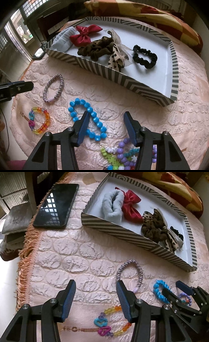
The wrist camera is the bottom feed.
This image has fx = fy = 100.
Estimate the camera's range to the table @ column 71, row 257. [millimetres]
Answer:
155
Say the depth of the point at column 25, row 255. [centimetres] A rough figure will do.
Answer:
14
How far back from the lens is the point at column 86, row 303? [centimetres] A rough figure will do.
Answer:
14
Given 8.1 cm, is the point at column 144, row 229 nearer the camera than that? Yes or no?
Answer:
no
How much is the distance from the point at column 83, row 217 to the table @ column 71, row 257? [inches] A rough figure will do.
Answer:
3
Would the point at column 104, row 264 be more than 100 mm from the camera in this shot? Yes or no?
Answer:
yes
